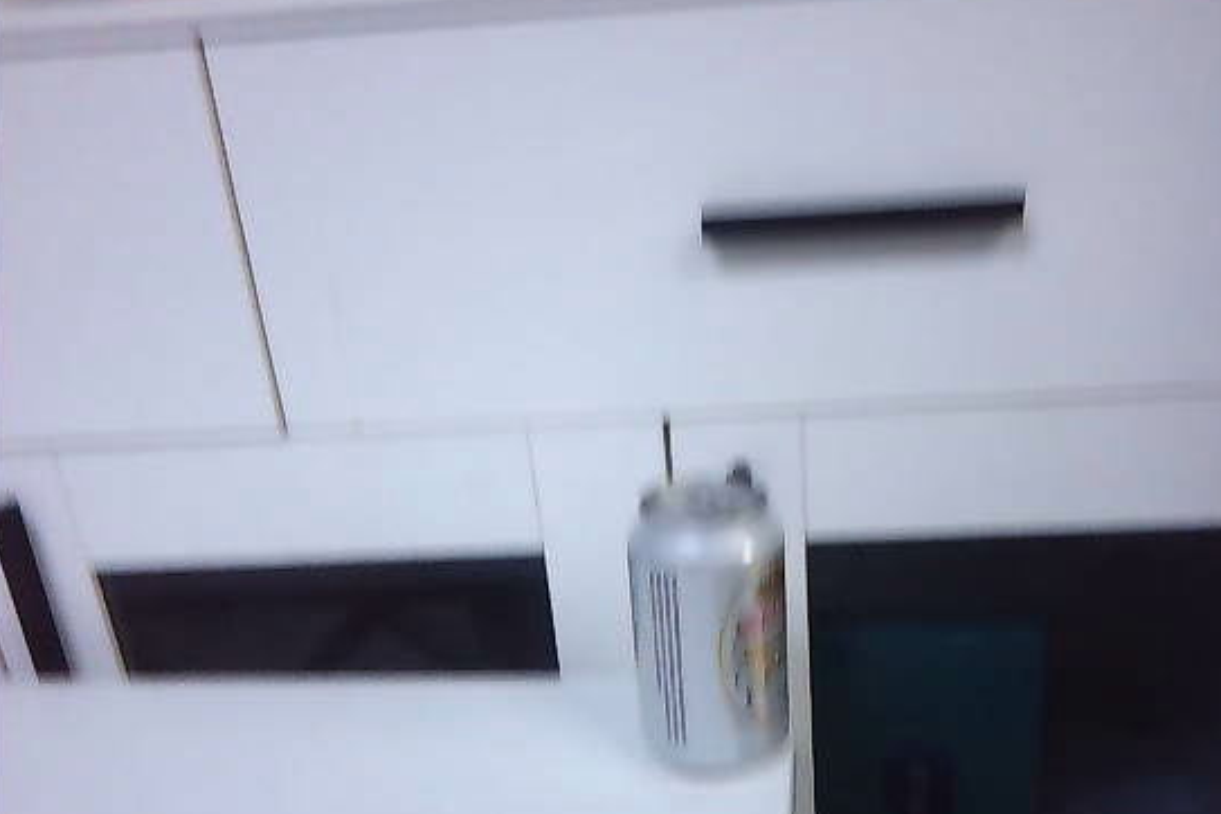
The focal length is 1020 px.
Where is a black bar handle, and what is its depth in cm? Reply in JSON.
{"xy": [968, 210], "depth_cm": 46.5}
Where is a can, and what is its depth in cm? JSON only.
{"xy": [709, 540], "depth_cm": 39.5}
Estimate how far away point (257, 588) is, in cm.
57.4
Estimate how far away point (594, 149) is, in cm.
47.7
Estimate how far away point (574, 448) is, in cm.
53.3
